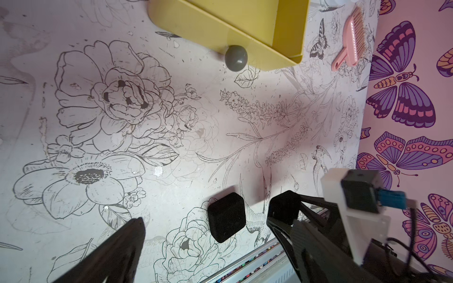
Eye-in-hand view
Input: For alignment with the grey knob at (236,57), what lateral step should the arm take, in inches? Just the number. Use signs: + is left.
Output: -0.8
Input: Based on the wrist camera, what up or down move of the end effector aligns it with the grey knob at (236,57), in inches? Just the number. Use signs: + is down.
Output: -3.3
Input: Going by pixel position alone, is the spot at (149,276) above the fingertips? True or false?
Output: False
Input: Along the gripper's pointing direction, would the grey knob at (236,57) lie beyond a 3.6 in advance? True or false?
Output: True
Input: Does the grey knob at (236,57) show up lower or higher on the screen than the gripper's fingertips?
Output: Higher
